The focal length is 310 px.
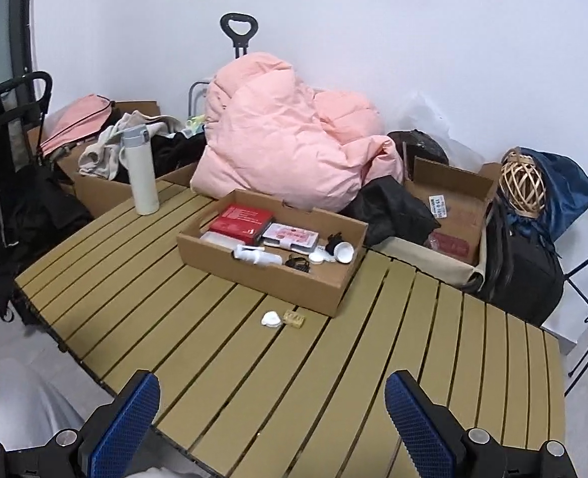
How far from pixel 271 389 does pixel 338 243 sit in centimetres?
32.8

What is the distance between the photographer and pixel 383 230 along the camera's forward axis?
25.98 inches

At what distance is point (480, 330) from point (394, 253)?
0.25 m

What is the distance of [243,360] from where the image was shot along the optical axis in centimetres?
41.4

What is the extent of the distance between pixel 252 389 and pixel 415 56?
3.444ft

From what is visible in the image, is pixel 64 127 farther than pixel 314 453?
Yes

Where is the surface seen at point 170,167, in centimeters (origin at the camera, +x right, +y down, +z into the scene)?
(-38.8, -24.1, 91.9)

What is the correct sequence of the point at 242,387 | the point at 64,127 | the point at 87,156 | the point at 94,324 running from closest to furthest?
the point at 242,387 < the point at 94,324 < the point at 87,156 < the point at 64,127

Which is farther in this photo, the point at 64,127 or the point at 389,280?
the point at 64,127

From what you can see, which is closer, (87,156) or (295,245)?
(295,245)

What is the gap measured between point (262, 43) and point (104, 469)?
1.28m

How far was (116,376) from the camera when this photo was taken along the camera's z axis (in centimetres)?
36.2

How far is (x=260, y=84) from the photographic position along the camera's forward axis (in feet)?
2.37

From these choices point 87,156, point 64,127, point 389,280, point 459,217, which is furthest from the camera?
point 64,127

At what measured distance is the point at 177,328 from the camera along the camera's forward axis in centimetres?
44.7

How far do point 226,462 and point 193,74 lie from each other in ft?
4.66

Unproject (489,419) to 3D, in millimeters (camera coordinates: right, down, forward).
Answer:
(313, 262, 348)

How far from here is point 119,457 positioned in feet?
0.20

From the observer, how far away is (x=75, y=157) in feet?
3.64

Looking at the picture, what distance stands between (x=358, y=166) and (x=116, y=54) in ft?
5.07

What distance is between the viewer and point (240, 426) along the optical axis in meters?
0.33

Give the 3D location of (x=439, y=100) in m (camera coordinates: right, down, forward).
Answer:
(0.485, -0.478, 0.878)

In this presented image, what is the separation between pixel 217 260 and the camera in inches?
20.77
